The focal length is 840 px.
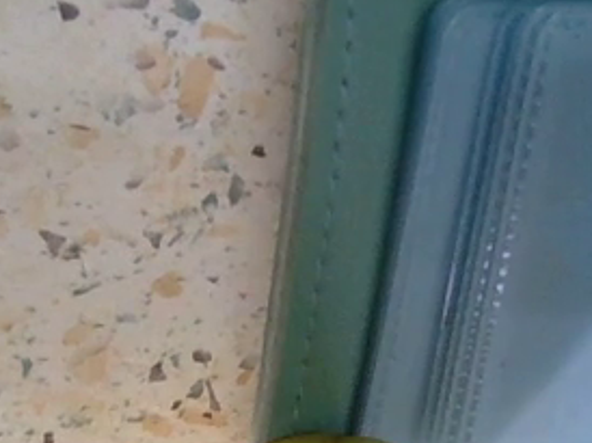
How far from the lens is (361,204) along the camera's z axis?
83 millimetres

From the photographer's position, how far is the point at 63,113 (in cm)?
7.2

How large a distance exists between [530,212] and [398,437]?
2.9cm

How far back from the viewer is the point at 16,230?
74mm

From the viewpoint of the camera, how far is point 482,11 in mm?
78

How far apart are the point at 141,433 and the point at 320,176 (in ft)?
0.109

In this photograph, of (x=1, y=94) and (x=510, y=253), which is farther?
(x=510, y=253)

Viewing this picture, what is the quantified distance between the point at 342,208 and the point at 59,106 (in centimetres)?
2.8

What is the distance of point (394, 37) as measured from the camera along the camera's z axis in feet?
0.254

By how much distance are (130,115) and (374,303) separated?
0.032m

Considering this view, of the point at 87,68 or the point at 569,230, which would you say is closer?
the point at 87,68

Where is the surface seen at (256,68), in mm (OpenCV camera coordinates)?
(-4, -14, 78)

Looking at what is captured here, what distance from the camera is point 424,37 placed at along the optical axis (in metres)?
0.078

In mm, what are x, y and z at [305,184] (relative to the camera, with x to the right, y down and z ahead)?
(1, -4, 80)

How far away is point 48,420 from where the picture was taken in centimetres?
8.4

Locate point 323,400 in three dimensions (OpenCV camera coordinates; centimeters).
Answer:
(0.3, 1.9, 9.1)

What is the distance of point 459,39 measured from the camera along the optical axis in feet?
0.254

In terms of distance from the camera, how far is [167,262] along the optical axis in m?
0.082

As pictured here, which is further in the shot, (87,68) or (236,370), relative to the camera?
(236,370)
